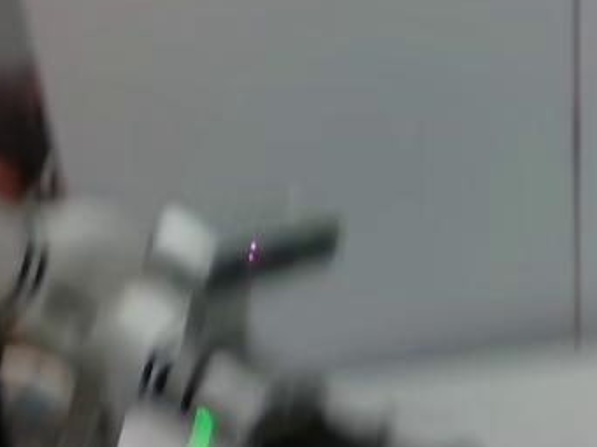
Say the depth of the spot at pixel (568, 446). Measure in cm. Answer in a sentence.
Along the camera's viewing axis, the spot at pixel (568, 446) is 76.0 cm out.
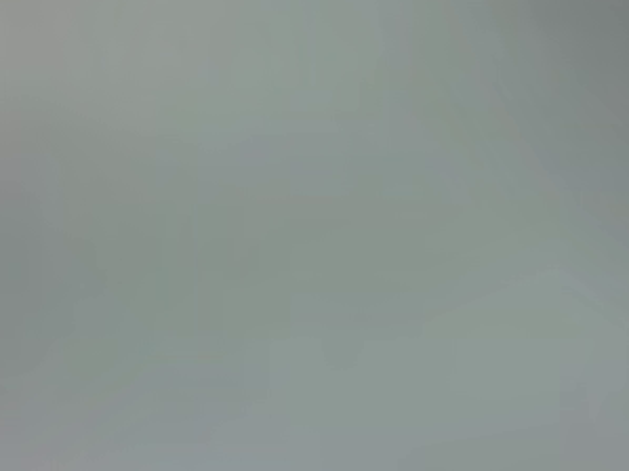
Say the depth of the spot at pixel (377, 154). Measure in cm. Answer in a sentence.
Along the camera's viewing axis, the spot at pixel (377, 154) is 26.0 cm out.
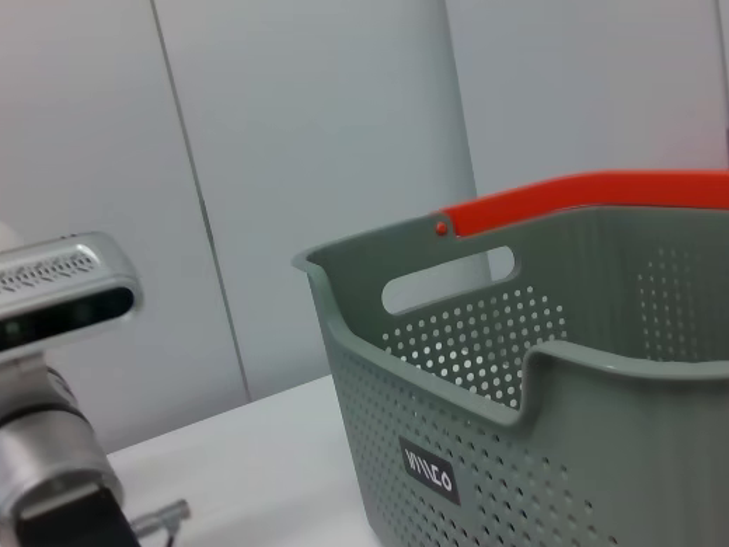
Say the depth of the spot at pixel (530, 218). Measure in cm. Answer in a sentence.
Along the camera's viewing axis, the spot at pixel (530, 218) is 64.3 cm out.
